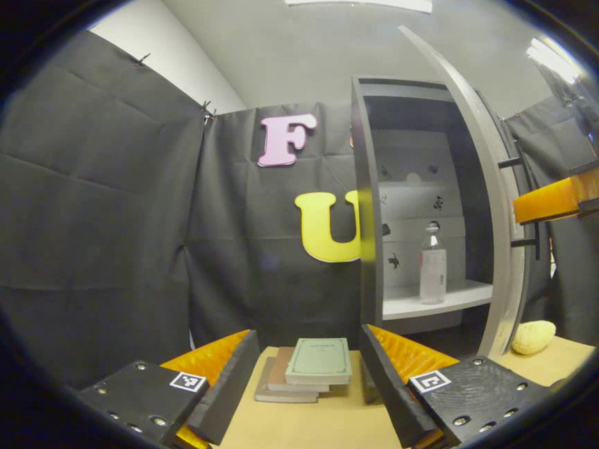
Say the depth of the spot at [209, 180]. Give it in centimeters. 68.9cm
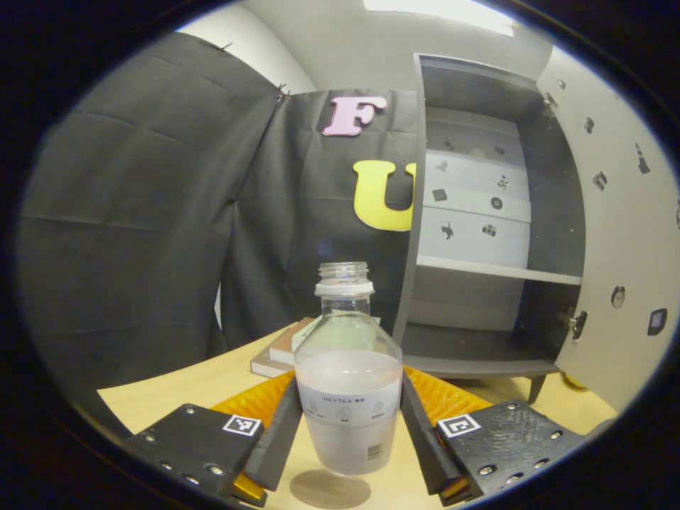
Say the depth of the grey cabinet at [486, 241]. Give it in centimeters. 58.1cm
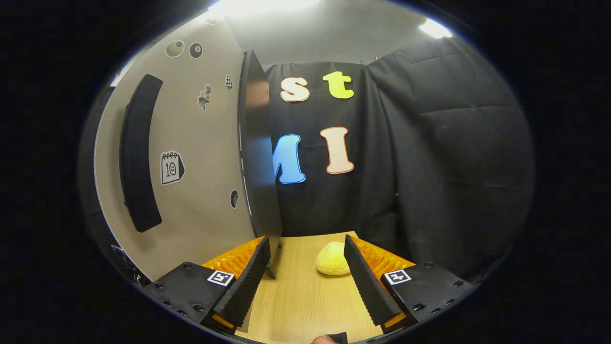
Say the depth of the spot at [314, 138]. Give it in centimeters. 90.3cm
